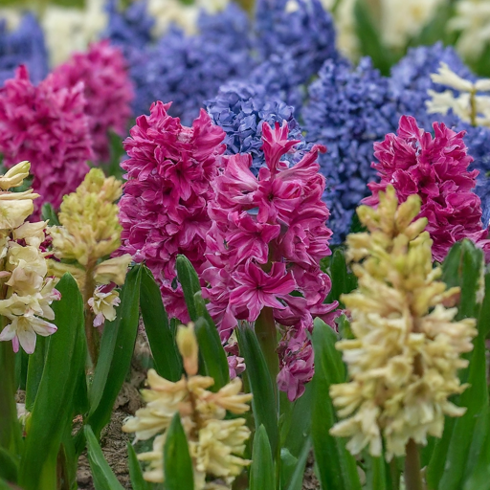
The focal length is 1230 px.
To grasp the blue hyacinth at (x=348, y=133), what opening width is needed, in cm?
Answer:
That'd be about 7.1 centimeters.
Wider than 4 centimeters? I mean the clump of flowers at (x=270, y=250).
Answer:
Yes
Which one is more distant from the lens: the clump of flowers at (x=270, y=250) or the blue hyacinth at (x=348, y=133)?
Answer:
Farther: the blue hyacinth
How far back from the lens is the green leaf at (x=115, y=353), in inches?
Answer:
About 29.3 inches.
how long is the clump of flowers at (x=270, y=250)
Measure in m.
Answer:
Estimated 0.157 meters.
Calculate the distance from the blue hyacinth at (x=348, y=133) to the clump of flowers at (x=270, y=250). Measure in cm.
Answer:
30.2 centimeters
